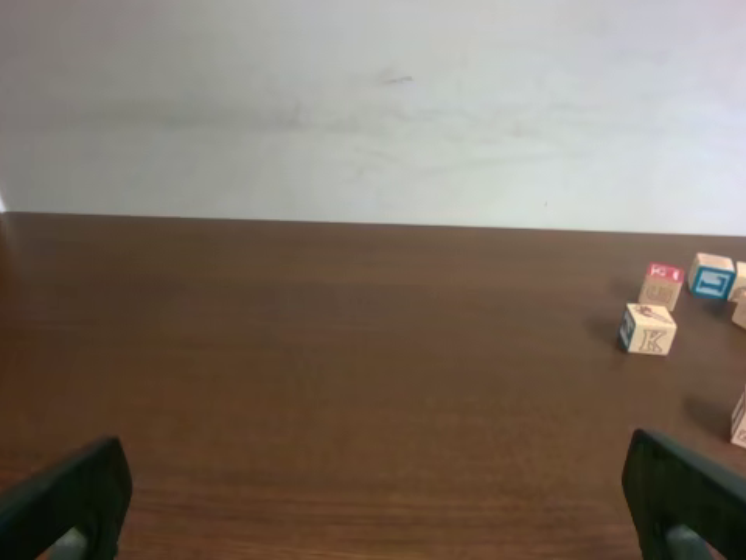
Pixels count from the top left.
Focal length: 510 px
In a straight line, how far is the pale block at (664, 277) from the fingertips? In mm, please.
443
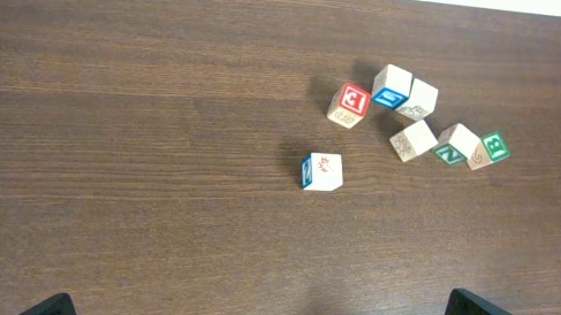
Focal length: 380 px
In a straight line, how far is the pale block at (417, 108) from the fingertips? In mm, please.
374
